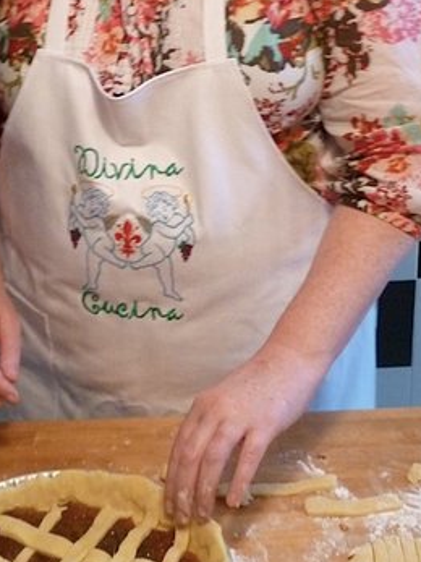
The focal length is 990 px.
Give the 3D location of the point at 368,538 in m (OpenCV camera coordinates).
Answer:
(0.13, 0.20, 0.84)

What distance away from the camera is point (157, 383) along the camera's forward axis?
1046 mm

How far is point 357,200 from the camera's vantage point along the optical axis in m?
0.90

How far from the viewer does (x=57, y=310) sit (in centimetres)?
104

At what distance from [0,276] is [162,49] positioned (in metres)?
0.28

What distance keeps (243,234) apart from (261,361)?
18 centimetres

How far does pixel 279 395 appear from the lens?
817 millimetres

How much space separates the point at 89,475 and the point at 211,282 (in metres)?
0.23

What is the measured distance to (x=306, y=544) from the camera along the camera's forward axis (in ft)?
2.73

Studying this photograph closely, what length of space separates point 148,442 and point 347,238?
266 millimetres

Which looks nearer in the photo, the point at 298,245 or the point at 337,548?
the point at 337,548

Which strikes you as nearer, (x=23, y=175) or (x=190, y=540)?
(x=190, y=540)

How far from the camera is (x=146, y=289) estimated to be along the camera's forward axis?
3.26 feet

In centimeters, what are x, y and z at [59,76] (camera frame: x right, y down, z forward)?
(-14, -19, 93)

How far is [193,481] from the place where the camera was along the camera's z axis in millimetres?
782

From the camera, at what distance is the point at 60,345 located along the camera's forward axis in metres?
1.06

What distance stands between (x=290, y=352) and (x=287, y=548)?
0.15m

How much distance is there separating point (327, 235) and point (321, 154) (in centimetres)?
12

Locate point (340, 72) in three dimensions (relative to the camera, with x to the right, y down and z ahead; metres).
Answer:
(0.12, -0.19, 0.91)

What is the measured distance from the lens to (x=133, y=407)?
1061mm

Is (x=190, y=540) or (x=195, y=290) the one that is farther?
(x=195, y=290)
